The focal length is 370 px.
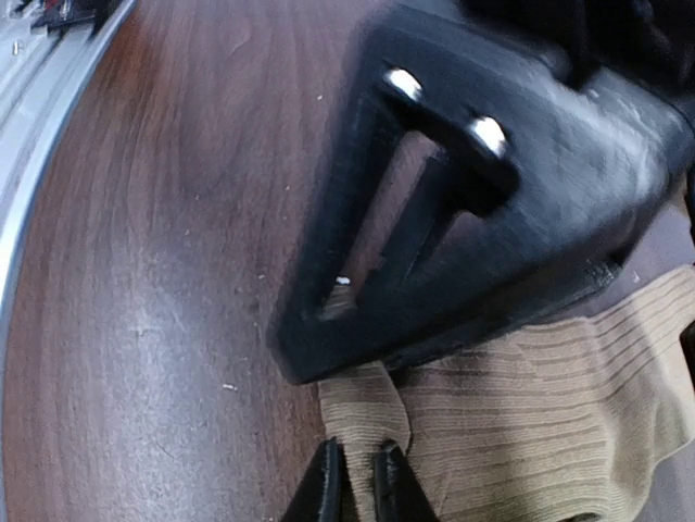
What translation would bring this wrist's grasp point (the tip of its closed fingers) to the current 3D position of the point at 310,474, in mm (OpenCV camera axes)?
(-11, -6, -19)

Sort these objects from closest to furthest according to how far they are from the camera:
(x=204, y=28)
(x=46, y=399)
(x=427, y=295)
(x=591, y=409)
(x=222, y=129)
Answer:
(x=427, y=295) → (x=46, y=399) → (x=591, y=409) → (x=222, y=129) → (x=204, y=28)

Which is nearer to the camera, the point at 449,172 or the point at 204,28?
the point at 449,172

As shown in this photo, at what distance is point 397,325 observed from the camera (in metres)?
0.065

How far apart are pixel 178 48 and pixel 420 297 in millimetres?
216

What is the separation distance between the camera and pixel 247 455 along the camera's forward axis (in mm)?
92

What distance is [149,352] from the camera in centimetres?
10.0

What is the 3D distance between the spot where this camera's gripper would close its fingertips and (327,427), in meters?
0.012

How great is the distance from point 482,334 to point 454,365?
3.1cm

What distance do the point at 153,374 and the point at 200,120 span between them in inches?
4.50

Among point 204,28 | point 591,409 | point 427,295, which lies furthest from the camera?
point 204,28

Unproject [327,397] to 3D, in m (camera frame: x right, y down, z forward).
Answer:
(-0.007, 0.040, 0.101)

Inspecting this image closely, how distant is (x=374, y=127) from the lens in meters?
0.071

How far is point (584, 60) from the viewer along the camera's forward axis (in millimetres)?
46

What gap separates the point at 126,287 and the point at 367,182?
9.0cm

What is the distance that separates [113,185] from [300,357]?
11.0 centimetres

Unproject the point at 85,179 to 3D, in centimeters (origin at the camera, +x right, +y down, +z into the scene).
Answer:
(-11.3, -3.3, 12.5)

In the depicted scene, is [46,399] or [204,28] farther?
[204,28]

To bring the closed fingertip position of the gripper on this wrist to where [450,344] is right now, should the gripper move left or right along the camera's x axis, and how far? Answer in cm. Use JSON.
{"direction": "right", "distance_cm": 2.4}

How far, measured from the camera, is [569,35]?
0.154ft

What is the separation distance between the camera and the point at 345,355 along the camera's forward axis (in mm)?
74

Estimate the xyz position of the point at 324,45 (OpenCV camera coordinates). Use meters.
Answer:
(-0.018, -0.135, 0.206)

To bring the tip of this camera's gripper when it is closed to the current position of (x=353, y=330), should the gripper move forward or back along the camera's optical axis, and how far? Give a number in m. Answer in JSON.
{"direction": "back", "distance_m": 0.020}

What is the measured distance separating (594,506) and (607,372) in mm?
57

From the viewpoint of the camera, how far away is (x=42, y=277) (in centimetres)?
10.1

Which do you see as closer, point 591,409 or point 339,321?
point 339,321

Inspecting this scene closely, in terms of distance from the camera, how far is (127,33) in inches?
7.35
